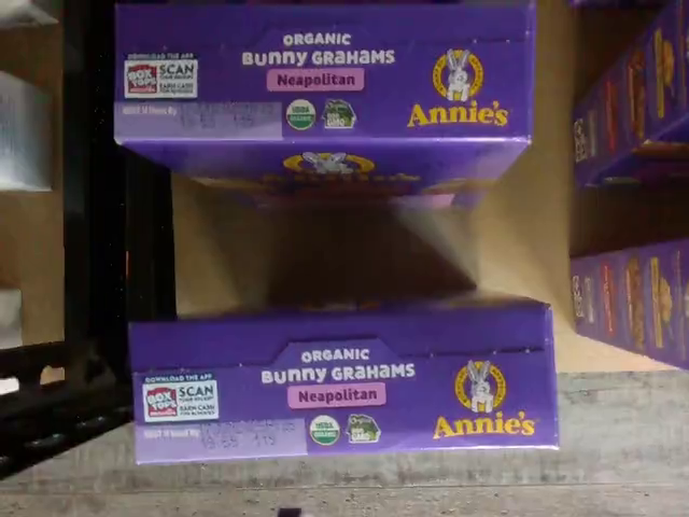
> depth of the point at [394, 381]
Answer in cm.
About 20 cm from the camera.
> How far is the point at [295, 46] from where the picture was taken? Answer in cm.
Estimated at 21 cm.
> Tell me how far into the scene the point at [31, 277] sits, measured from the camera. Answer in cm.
43 cm from the camera.
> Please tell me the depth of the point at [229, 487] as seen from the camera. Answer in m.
About 0.49 m from the camera.
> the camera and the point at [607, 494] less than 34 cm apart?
Nope.
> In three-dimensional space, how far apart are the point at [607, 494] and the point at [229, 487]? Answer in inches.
The distance is about 11 in.
